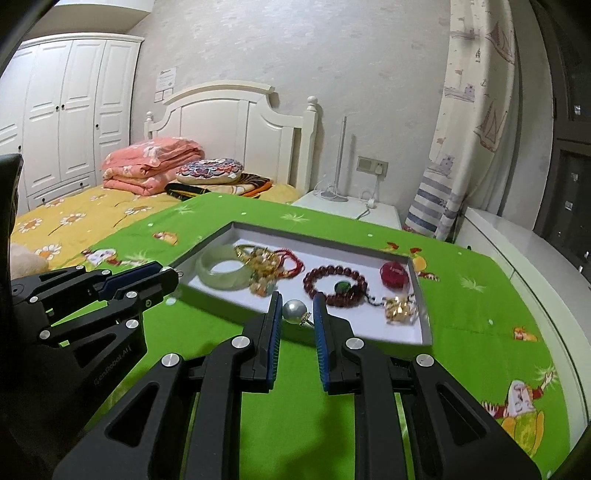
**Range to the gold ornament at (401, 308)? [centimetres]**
23.0 cm

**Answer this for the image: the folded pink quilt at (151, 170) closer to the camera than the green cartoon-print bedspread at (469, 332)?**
no

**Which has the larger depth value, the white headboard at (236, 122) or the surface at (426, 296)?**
the white headboard at (236, 122)

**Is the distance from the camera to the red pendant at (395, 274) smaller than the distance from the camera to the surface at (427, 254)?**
yes

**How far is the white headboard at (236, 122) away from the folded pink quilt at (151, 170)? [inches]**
24.1 in

